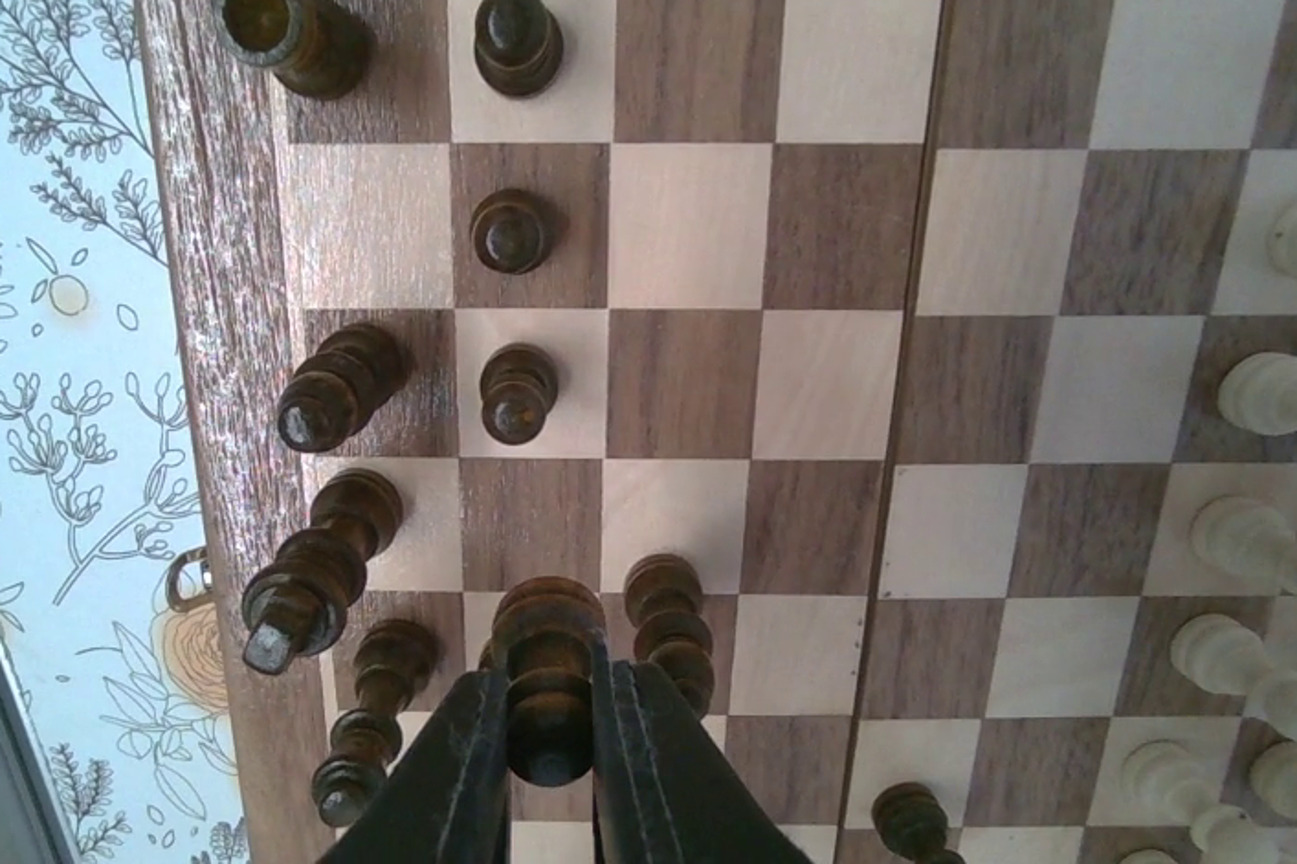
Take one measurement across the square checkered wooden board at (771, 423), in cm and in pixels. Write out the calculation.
Real size ≈ 21.0 cm
Edge pixels: (197, 423), (1222, 423)
Size in pixels = 1222 - 197 = 1025 px
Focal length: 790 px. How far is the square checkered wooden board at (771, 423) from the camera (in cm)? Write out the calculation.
Distance = focal length * real size / size in pixels = 790 * 21.0 / 1025 = 16.2 cm
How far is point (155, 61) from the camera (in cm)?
14.3
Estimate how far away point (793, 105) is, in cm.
14.2
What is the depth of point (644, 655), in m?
0.144
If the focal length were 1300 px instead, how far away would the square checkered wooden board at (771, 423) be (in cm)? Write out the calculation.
Distance = focal length * real size / size in pixels = 1300 * 21.0 / 1025 = 26.6 cm
